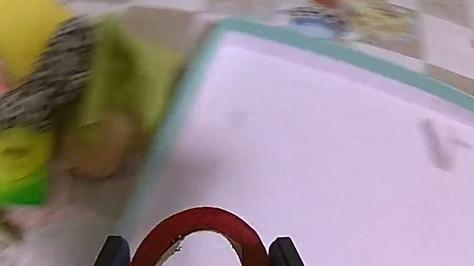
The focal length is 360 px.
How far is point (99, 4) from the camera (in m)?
0.309
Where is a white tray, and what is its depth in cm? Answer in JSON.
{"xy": [411, 193], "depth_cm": 21.2}
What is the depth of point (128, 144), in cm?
23.6
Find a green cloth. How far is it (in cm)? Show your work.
Pixel: (134, 74)
Endpoints: (90, 70), (171, 89)
Size in pixels = sqrt((171 - 90)**2 + (89 - 70)**2) = 83 px
Actual size ~ 5.4 cm
Depth = focal length * actual size / size in pixels = 360 * 5.4 / 83 = 23.4 cm
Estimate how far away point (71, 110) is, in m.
0.223
